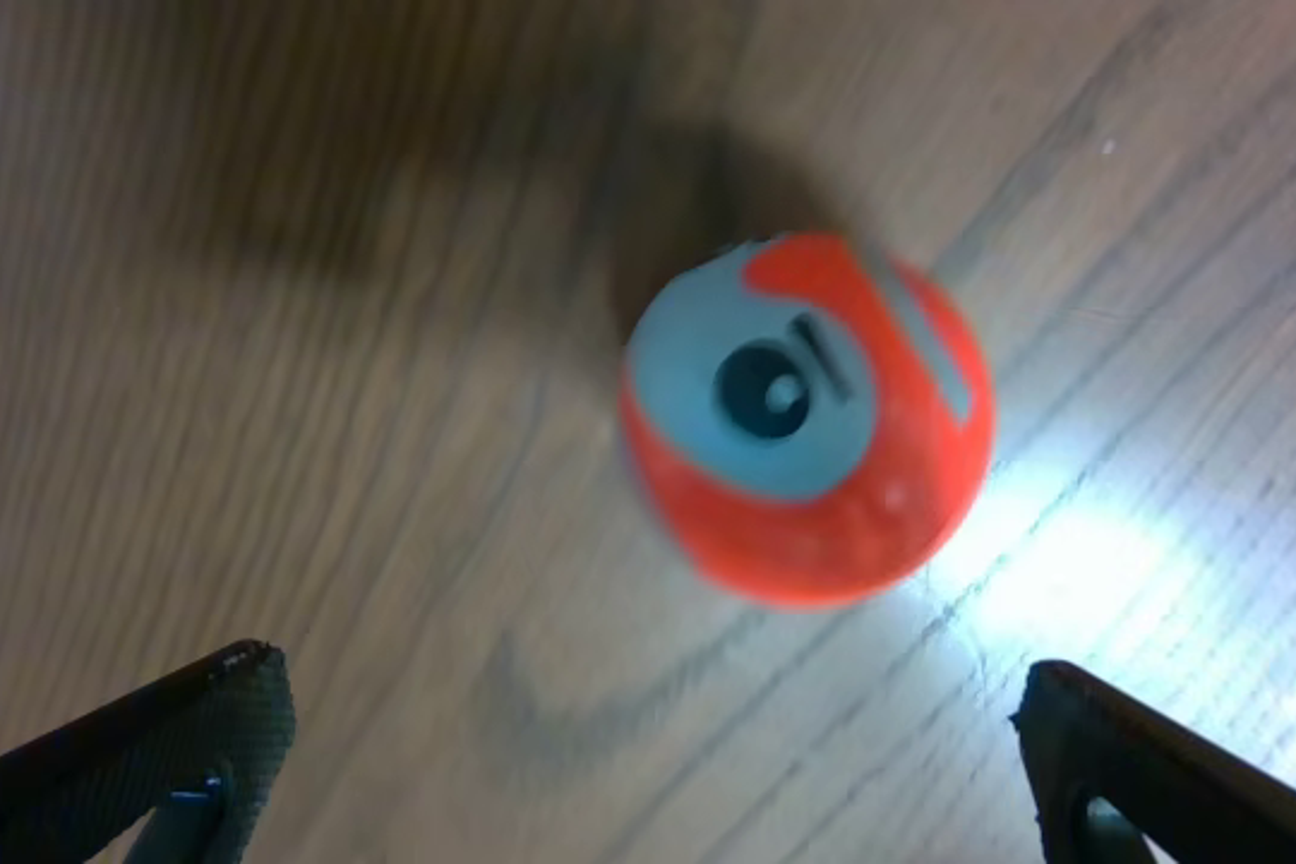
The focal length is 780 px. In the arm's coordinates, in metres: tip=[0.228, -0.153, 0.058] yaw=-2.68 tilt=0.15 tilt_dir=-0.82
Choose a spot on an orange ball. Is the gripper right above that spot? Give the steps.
Orange ball: at (807, 409)
Going straight down, the gripper lands at: (665, 499)
Offset right in the picture ≈ 0.020 m
Offset up in the picture ≈ 0.035 m
Picture right, in the arm's axes = (cos(yaw), sin(yaw)) = (cos(-2.68), sin(-2.68)) = (-0.895, -0.445)
Picture up, in the arm's axes = (-sin(yaw), cos(yaw)) = (0.445, -0.895)
Move = offset right × picture right + offset up × picture up = 0.020 × (-0.895, -0.445) + 0.035 × (0.445, -0.895) = (-0.002, -0.040) m
Target = tip + move = (0.228, -0.153) + (-0.002, -0.040) = (0.226, -0.193) m
Length of the move = √((-0.002)² + (-0.040)²) = 0.040 m
Lined up (within 0.02 m)? 0.040 ≥ 0.02, so no
